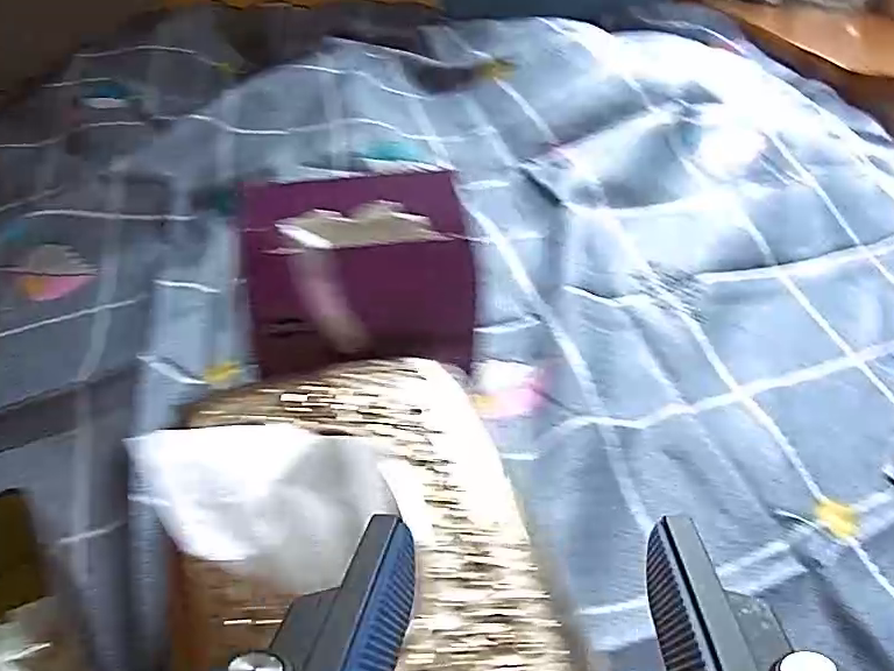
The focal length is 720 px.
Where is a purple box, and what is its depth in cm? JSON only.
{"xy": [354, 276], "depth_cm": 27.7}
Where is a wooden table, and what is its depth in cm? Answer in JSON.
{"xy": [872, 43], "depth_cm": 112.8}
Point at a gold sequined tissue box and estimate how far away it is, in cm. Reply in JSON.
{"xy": [453, 498], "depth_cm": 22.3}
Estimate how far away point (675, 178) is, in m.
0.619
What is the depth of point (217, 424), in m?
0.240
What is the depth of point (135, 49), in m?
0.734
